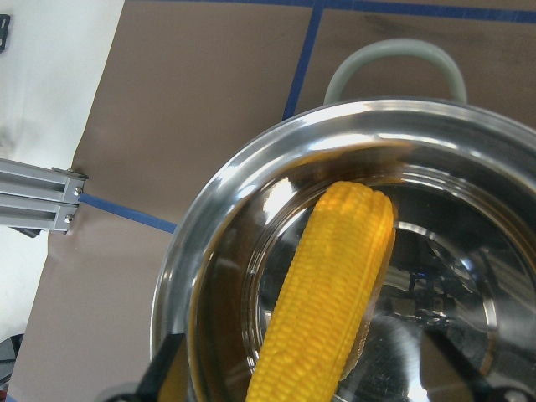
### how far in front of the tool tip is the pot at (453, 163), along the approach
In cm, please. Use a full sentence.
Only counting the approach direction, the pot at (453, 163) is forward of the fingertip plane by 5.0 cm.

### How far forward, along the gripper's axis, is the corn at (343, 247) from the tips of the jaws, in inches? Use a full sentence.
Moving straight along its axis, the tool tip reaches the level of the corn at (343, 247) after 2.7 in.

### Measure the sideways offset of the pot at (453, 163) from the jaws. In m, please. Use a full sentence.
Measured sideways from the fingers, the position of the pot at (453, 163) is 0.083 m right.

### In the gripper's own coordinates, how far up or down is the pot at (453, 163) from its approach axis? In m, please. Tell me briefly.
You'd move 0.073 m up.

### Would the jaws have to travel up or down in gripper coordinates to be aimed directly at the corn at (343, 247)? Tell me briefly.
Shift up.

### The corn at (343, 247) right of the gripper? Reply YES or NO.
YES

